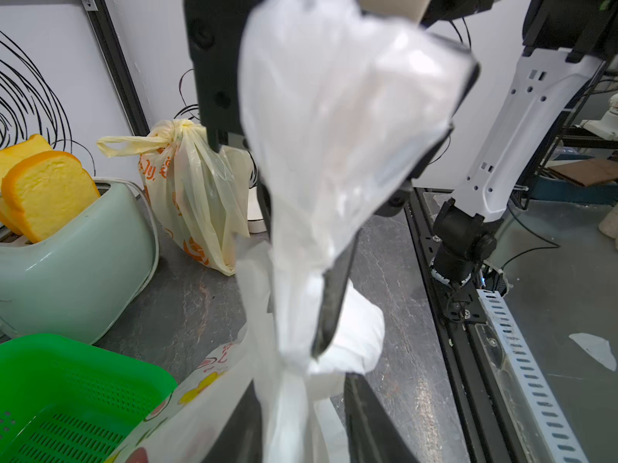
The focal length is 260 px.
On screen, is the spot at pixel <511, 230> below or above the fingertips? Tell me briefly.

In the 2D image, the spot at pixel <511, 230> is above the fingertips.

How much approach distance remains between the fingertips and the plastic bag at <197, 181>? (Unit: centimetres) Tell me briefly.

About 33.8 cm, forward only.

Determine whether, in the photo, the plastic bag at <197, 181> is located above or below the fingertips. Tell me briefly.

The plastic bag at <197, 181> appears above the fingertips in the photo.

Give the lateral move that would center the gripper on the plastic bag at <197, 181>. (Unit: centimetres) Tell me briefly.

Roughly 17.4 cm to the left for the plastic bag at <197, 181>.

